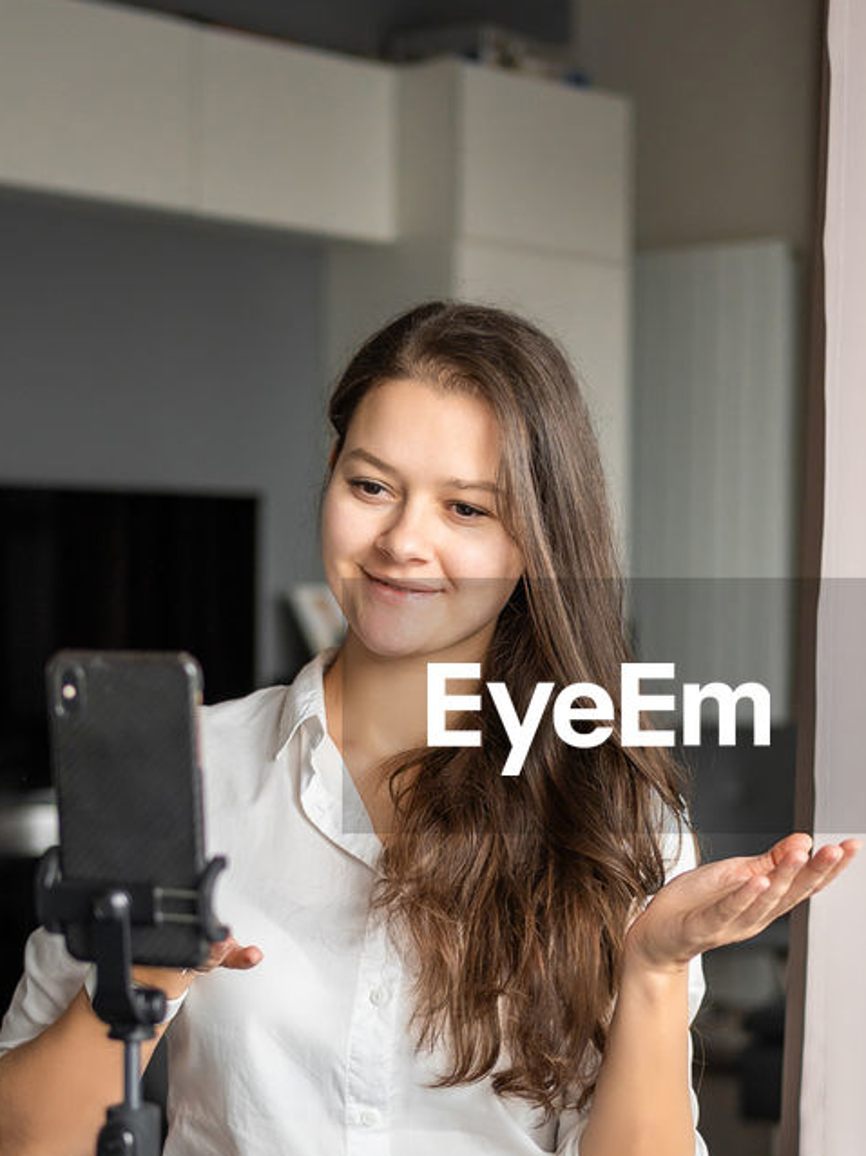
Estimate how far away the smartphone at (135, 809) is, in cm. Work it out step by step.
Opposite edges: (135, 652), (141, 967)
Real size parallel to the image plane: about 14.8 cm
Size in the image = sqrt((141 - 135)^2 + (967 - 652)^2) = 315 px
Focal length: about 2230 px
Depth = focal length * real size / size in the image = 2230 * 14.8 / 315 = 104.8 cm
